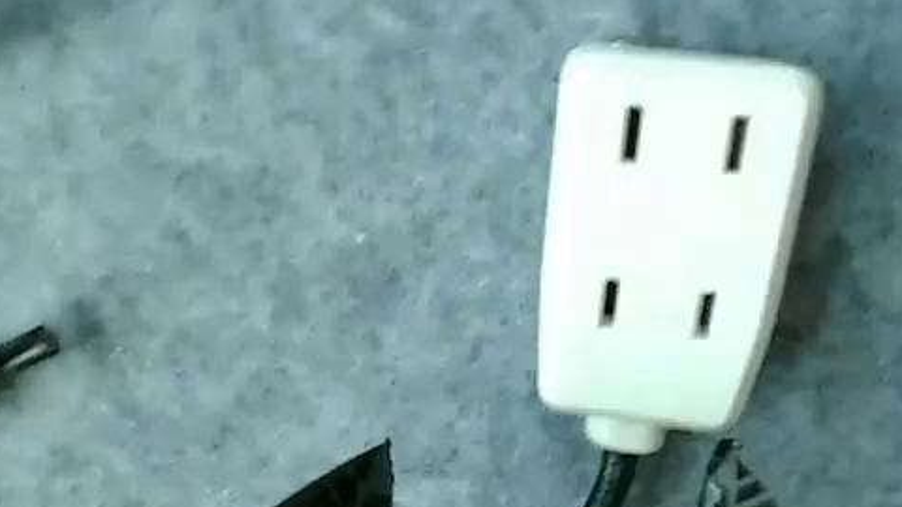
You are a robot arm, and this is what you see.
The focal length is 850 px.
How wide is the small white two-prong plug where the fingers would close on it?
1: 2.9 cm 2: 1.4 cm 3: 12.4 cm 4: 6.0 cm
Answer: 1
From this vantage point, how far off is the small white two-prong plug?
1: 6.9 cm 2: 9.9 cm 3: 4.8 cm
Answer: 2
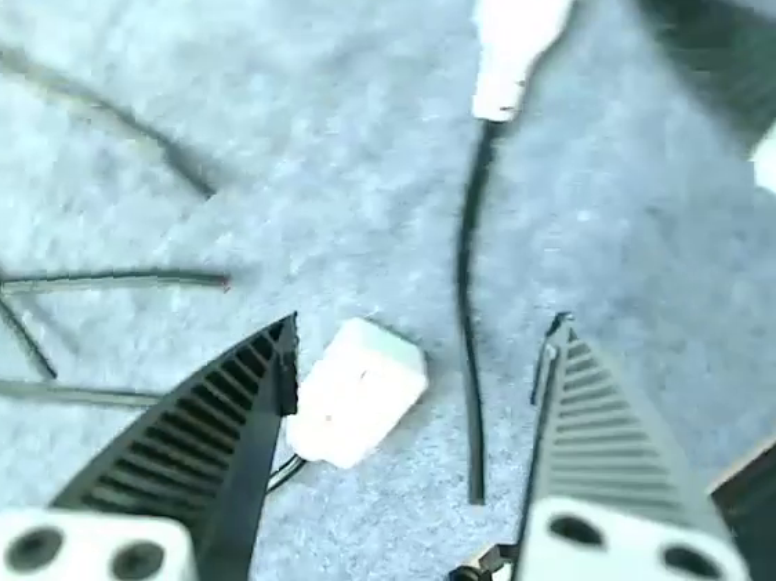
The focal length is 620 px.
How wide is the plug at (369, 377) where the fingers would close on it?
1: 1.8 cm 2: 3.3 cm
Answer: 2
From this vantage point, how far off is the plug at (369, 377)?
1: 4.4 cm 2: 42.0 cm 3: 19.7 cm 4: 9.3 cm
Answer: 3
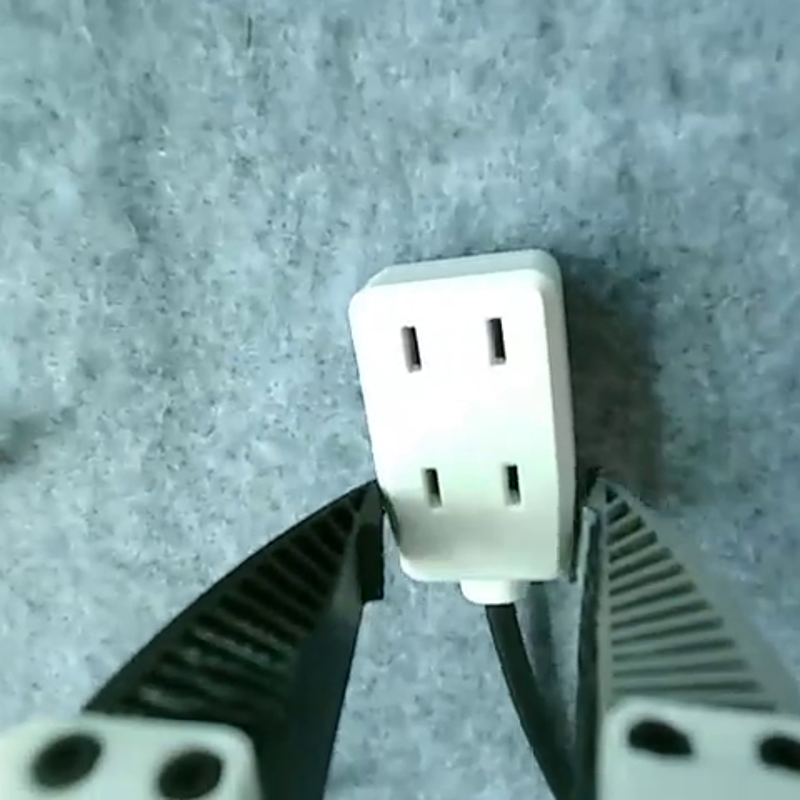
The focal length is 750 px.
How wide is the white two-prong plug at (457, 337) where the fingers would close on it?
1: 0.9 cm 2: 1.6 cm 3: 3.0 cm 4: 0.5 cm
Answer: 3
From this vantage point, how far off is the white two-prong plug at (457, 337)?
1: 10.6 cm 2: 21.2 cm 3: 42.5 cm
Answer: 1
